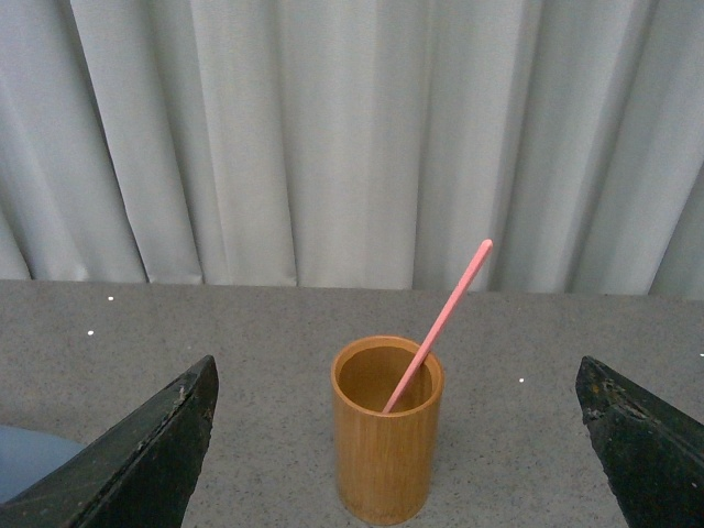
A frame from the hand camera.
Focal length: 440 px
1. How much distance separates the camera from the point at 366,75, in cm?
50 centimeters.
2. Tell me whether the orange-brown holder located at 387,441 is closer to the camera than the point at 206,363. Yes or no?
No.
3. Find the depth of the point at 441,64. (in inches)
21 inches.
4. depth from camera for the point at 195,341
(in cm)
54 centimeters.
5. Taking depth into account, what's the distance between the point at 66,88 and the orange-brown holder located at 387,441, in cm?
54 centimeters.
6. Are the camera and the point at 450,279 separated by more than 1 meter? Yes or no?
No.
